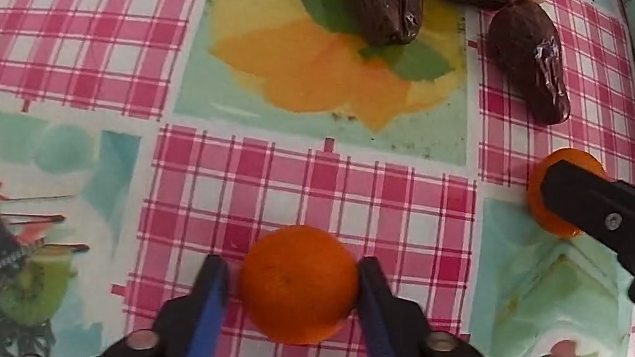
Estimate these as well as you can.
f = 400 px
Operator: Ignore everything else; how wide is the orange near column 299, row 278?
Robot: roughly 3.4cm
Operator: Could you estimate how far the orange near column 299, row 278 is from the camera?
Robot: roughly 10.3cm
